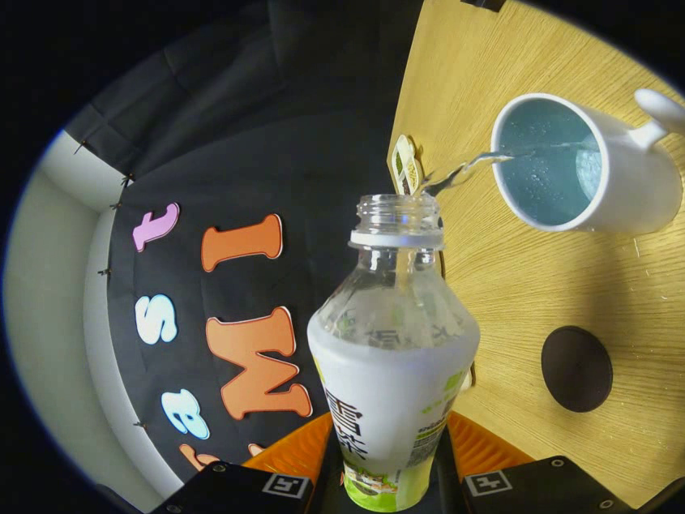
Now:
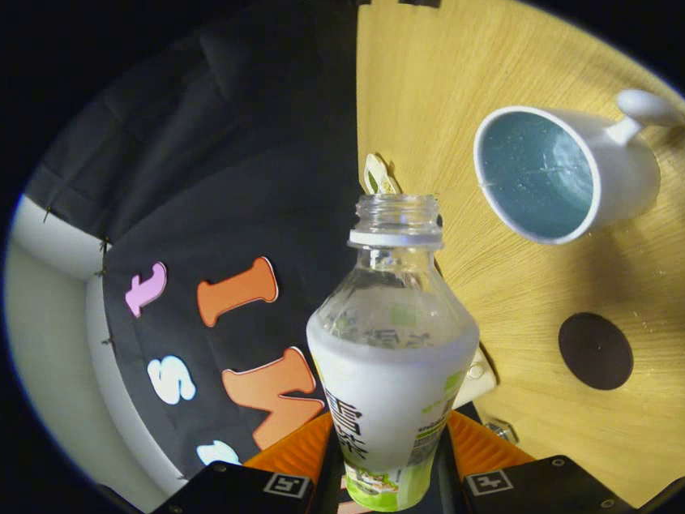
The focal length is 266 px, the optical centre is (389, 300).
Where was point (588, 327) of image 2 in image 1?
[574, 343]
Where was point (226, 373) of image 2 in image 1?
[211, 321]
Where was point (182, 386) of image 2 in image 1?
[165, 327]
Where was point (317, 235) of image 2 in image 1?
[332, 203]
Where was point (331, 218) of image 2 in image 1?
[349, 190]
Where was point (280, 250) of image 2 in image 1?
[294, 211]
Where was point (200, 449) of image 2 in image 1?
[165, 396]
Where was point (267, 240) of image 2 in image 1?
[284, 199]
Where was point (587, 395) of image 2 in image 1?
[556, 413]
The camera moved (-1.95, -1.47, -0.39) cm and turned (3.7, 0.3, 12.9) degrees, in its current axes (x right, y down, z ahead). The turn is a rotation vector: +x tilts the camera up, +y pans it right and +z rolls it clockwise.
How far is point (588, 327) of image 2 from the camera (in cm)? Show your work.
Match in image 1: (574, 343)
Lens distortion: too large to triangulate
Estimated depth ≈ 26.0 cm
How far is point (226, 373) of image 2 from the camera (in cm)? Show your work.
Match in image 1: (211, 321)
Lens distortion: too large to triangulate
Estimated depth ≈ 69.6 cm
